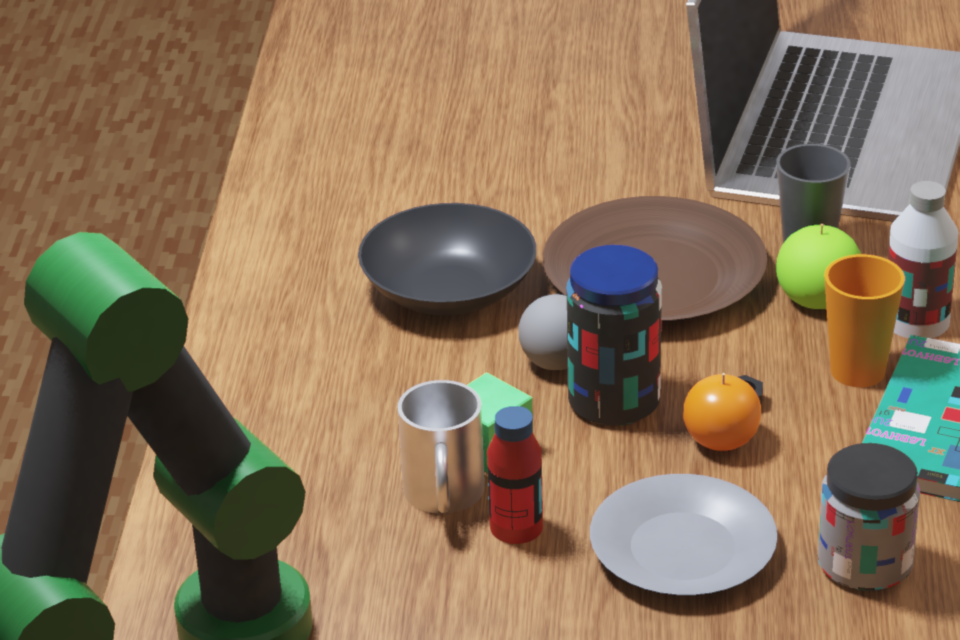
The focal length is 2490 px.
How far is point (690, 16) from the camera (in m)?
2.314
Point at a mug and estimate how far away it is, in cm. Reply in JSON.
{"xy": [441, 446], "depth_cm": 199.1}
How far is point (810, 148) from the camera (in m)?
2.314
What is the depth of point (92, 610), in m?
1.662
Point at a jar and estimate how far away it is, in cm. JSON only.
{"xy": [868, 516], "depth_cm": 190.0}
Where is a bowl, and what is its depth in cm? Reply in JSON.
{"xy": [447, 257], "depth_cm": 234.0}
